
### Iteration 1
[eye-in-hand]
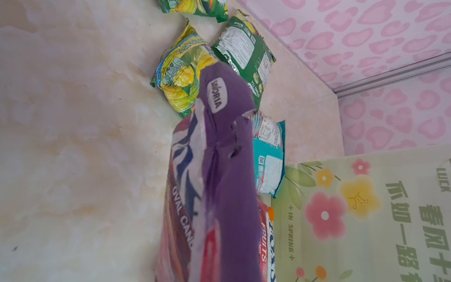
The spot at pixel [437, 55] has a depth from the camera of 66 centimetres.
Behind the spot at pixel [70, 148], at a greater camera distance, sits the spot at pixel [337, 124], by 56 centimetres.
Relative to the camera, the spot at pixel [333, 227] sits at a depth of 33 centimetres.

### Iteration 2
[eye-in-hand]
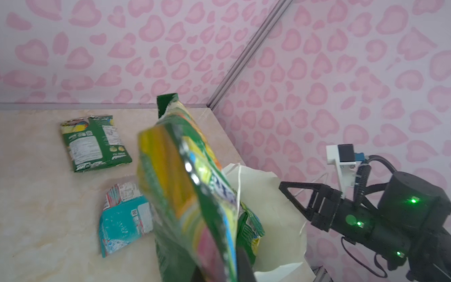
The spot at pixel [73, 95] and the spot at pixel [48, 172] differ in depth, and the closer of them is the spot at pixel [48, 172].
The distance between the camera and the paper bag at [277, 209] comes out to 47 centimetres.
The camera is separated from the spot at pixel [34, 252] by 38 centimetres.

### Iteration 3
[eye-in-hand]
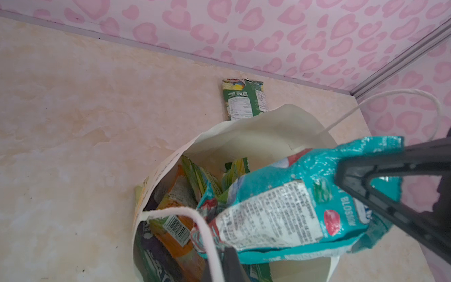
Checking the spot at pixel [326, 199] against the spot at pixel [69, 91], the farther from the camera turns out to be the spot at pixel [69, 91].
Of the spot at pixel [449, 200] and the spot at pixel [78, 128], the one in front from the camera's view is the spot at pixel [449, 200].
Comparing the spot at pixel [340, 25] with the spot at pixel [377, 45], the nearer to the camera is the spot at pixel [340, 25].
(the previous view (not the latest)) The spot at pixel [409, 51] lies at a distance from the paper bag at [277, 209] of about 54 centimetres.
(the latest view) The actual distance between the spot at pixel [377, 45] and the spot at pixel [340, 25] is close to 19 centimetres.
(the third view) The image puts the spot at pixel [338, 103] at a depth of 79 centimetres.
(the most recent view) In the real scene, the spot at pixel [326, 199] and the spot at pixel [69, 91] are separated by 46 centimetres, point to point.
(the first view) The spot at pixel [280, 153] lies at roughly 40 centimetres from the camera.
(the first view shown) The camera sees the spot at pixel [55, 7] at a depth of 21 centimetres.
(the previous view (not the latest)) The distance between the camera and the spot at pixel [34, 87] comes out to 52 centimetres.
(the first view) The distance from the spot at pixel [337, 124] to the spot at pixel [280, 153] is 47 centimetres.
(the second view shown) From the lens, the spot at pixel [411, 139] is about 63 centimetres away.
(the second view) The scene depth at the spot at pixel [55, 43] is 48 centimetres.
